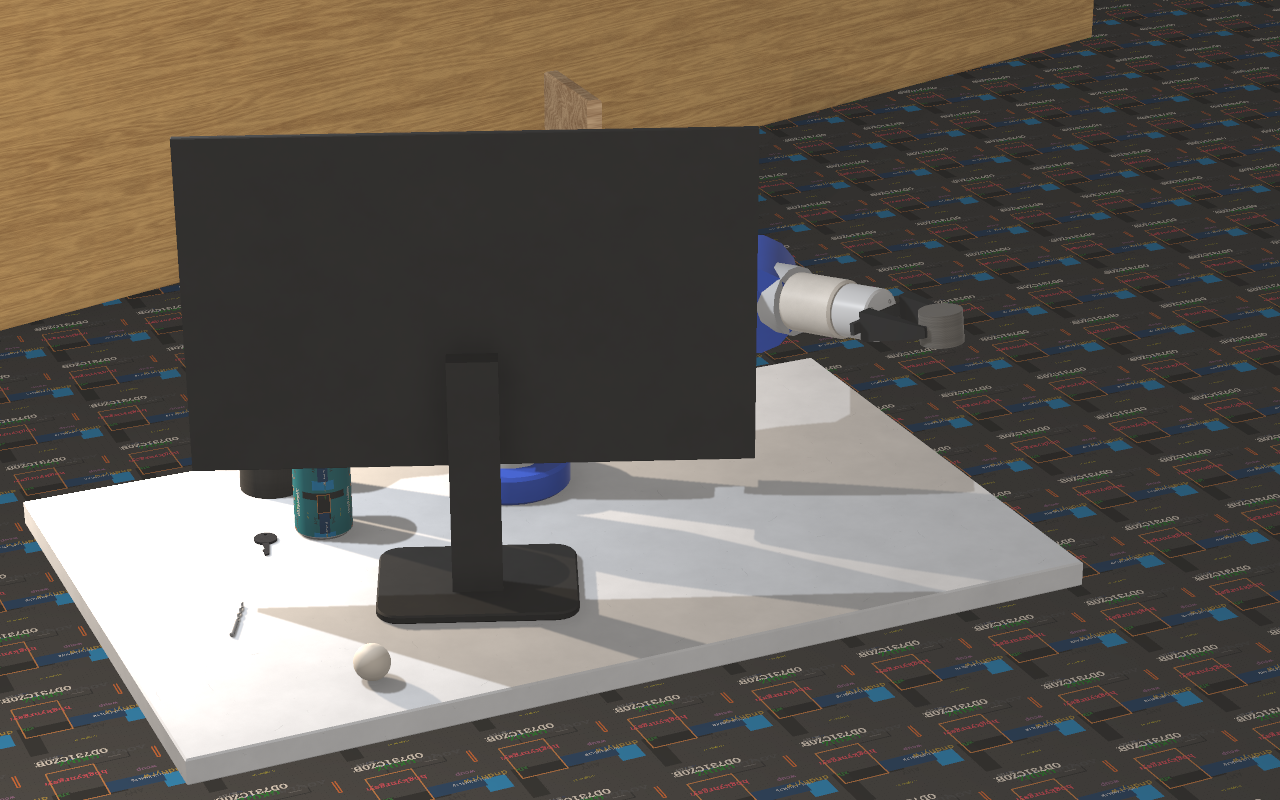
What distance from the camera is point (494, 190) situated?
10.211 feet

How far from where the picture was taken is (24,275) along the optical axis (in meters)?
6.483

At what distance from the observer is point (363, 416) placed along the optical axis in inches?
126.24

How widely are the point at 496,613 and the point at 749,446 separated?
32.6cm

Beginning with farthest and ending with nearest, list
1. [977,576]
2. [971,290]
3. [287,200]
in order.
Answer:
1. [971,290]
2. [977,576]
3. [287,200]

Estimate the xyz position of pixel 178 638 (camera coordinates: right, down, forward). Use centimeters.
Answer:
(-49.0, 25.3, 319.1)

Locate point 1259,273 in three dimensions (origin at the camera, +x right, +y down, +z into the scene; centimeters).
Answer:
(139.8, -28.6, 677.9)

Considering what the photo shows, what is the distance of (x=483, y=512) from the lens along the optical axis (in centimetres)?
322.9

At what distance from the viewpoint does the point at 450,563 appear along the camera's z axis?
332.9 centimetres

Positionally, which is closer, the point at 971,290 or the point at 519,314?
the point at 519,314

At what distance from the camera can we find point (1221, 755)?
4.812m

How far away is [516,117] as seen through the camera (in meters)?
7.227

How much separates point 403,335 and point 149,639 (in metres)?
0.422

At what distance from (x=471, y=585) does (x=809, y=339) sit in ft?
10.588

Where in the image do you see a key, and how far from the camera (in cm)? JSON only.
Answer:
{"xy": [265, 541], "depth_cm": 339.7}

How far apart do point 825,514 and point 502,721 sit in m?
1.571

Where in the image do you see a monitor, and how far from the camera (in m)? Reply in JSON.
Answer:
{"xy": [469, 321], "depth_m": 3.169}

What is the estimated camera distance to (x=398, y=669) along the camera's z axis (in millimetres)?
3126

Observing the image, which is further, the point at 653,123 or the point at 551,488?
the point at 653,123
